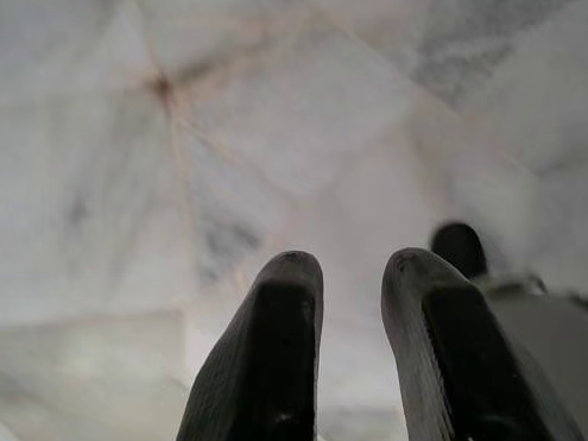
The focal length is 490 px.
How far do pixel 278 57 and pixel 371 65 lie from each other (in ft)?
0.42

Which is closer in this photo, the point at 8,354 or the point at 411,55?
the point at 411,55

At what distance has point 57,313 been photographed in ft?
2.56

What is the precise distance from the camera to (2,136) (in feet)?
2.76

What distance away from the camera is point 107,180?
0.73 meters

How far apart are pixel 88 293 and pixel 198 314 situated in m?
0.19

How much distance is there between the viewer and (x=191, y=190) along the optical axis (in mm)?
692

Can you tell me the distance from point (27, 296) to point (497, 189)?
74.4 cm

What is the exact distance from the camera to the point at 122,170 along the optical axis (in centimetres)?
72.5

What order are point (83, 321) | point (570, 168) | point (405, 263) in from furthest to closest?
point (83, 321) → point (570, 168) → point (405, 263)

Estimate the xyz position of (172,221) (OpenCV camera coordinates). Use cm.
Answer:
(-17.2, 0.2, 69.7)

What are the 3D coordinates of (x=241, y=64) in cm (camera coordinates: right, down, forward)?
(-7.2, -21.7, 68.3)

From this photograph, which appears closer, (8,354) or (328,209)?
(328,209)

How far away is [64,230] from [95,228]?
6.4 centimetres

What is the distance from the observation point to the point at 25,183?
0.81 meters

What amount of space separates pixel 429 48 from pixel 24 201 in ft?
2.20

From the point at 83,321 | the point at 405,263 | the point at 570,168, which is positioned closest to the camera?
the point at 405,263

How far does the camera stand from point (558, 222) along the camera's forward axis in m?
0.63

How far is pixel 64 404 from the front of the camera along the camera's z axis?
797mm

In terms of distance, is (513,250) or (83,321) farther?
(83,321)

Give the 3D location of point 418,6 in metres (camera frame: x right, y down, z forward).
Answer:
(0.170, -0.291, 0.655)

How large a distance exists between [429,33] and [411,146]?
0.15 metres

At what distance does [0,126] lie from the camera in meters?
0.84
